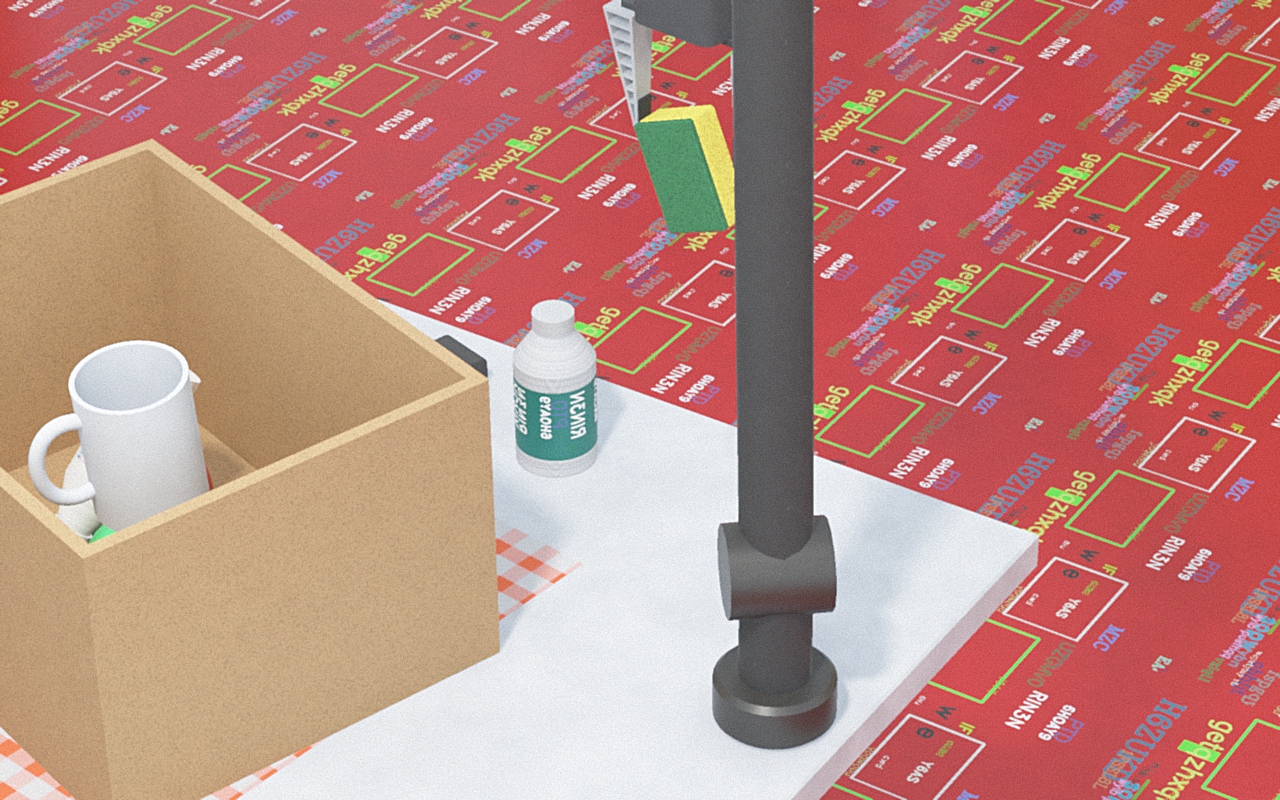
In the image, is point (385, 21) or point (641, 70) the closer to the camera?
point (641, 70)

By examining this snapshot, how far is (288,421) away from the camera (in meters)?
2.474

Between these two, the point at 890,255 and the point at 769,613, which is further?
the point at 890,255

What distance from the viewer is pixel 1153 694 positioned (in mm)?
3309

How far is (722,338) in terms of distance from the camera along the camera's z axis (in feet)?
12.545

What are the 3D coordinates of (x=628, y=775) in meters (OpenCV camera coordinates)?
(-0.007, 0.241, 2.263)

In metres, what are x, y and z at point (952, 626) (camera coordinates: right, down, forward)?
(0.212, 0.153, 2.391)

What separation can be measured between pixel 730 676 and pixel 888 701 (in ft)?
0.380

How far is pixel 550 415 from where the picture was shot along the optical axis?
8.225ft

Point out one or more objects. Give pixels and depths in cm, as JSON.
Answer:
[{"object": "mug", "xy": [129, 435], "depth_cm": 217.6}, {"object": "bottle", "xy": [555, 395], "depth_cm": 249.7}]

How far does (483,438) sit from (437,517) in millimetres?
59

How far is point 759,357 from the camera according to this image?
2153mm

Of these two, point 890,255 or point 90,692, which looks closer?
point 90,692

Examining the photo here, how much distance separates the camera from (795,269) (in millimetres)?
2126

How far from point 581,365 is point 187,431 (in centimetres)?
38.3

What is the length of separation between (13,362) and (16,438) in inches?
2.49

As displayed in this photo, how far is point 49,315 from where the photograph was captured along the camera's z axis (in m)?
2.504

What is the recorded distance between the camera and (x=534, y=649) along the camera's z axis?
2372 millimetres
